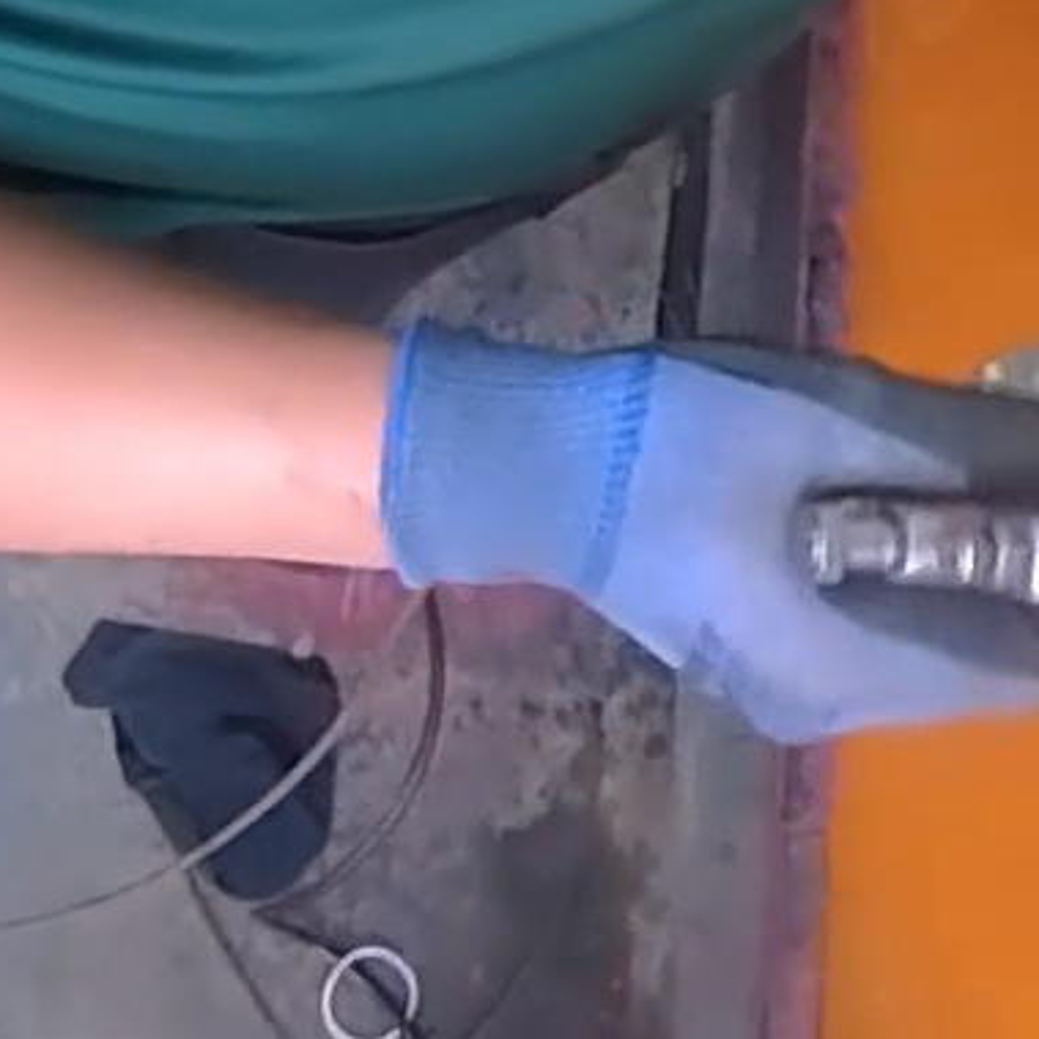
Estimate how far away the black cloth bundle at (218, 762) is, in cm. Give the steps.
Edges: (236, 640), (236, 901)
Actual size ≈ 23.4 cm
Apparent size = 901 - 640 = 261 px
Focal length ≈ 1680 px
Depth = focal length × actual size / apparent size = 1680 × 23.4 / 261 = 150.6 cm
